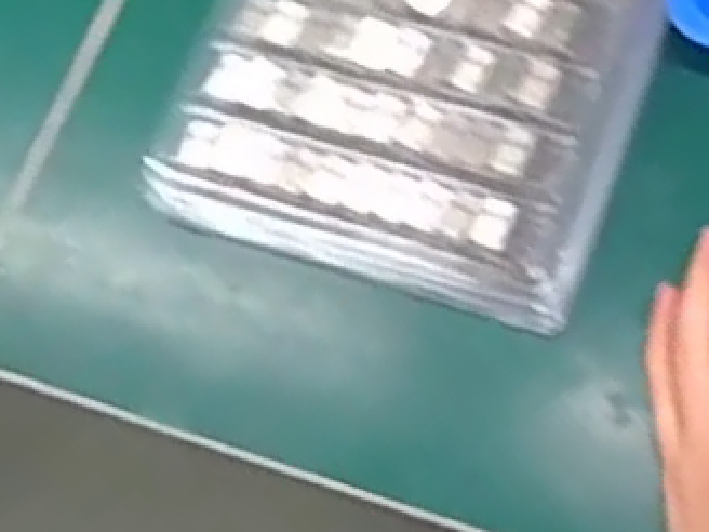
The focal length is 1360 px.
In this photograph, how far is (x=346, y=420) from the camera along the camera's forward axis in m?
0.94

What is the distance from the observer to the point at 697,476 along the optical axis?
1.452ft

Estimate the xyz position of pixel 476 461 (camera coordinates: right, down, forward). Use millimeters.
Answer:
(81, 128, 895)

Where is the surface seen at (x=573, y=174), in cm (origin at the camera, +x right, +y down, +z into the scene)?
(8.0, -3.4, 49.1)

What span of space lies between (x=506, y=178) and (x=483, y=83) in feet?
0.14

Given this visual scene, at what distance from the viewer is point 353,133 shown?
51.6cm

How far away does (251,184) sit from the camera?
0.52 m

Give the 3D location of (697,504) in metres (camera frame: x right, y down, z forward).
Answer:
(0.113, 0.079, 0.440)

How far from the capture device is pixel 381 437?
3.033 ft

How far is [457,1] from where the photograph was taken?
1.713ft

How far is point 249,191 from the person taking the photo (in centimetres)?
51.3

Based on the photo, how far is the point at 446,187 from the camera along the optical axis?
497 millimetres

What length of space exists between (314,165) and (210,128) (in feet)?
0.14

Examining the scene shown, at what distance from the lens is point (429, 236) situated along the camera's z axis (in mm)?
489
